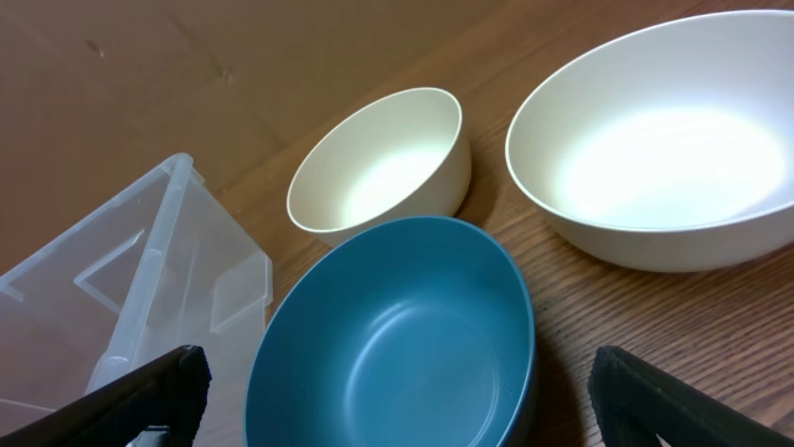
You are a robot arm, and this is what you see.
How far should the end effector advance along its axis to be level with the container seen at x=147, y=283? Answer in millimetres.
120

To grab the container seen at x=147, y=283, do I steer left or right?
left

Report the distance the blue bowl seen at x=395, y=358 lies ahead of the fingertips along the gripper's heading. Answer in millimetres.
133

